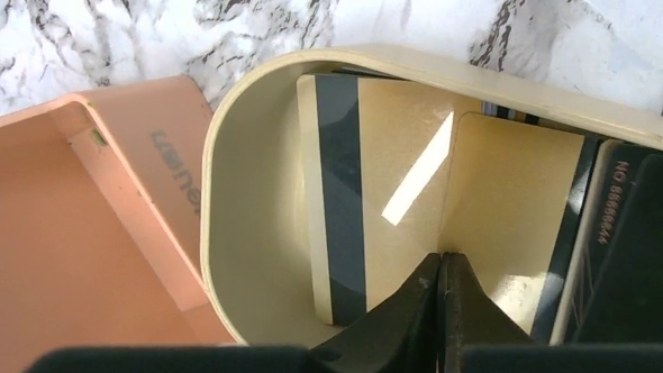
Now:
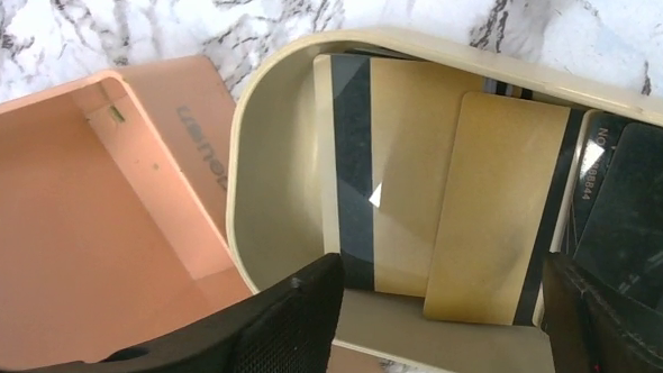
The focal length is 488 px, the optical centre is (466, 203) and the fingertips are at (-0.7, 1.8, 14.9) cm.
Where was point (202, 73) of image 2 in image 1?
[184, 95]
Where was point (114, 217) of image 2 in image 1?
[93, 246]
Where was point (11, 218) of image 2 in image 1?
out of view
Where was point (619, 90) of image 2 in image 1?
[636, 112]
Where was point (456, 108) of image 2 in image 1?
[453, 133]
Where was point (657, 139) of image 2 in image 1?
out of view
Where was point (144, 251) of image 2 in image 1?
[125, 281]
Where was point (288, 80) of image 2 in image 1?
[269, 102]
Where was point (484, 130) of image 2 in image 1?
[485, 157]
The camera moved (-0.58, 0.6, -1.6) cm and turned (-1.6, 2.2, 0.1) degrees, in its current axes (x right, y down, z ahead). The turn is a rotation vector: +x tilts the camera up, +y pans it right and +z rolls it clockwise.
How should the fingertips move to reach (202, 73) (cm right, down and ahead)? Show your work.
Match in image 1: (184, 95)
Lens distortion: small
Without the rotation = (184, 95) rotated by (1.6, -2.2, -0.1) degrees = (156, 78)
Disparity in x = 156 − 202 = -46 px
Pixels from centre = 156 − 466 = -310 px
Depth = (focal length × move right − pixels from centre × move ahead) ÷ disparity = (488 × (-0.58) − (-310) × (-1.6)) ÷ (-46) = (-283.04 − 496) ÷ (-46) = -779.04 ÷ (-46) = 16.9 cm
Right of the camera = (x − centre x) × depth ÷ focal length = (202 − 466) × 16.9 ÷ 488 = -9.1 cm
Down from the camera = (y − centre y) × depth ÷ focal length = (73 − 203) × 16.9 ÷ 488 = -4.5 cm
From the fingertips = (right, down, depth) − fingertips = (-9.1, -4.5, 16.9) − (-0.7, 1.8, 14.9) = (-8.4, -6.3, 2.0) cm
Would the fingertips close on that exact spot? no
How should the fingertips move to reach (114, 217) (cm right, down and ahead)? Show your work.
Match in image 1: (93, 246)
Lens distortion: small
Without the rotation = (93, 246) rotated by (1.6, -2.2, -0.1) degrees = (63, 234)
Disparity in x = 63 − 114 = -51 px
Pixels from centre = 63 − 466 = -403 px
Depth = (focal length × move right − pixels from centre × move ahead) ÷ disparity = (488 × (-0.58) − (-403) × (-1.6)) ÷ (-51) = (-283.04 − 644.8) ÷ (-51) = -927.84 ÷ (-51) = 18.2 cm
Right of the camera ≈ -13.3 cm
Down from the camera ≈ 0.5 cm
From the fingertips = (right, down, depth) − fingertips = (-13.3, 0.5, 18.2) − (-0.7, 1.8, 14.9) = (-12.6, -1.3, 3.3) cm
Would the fingertips close on that exact spot? no
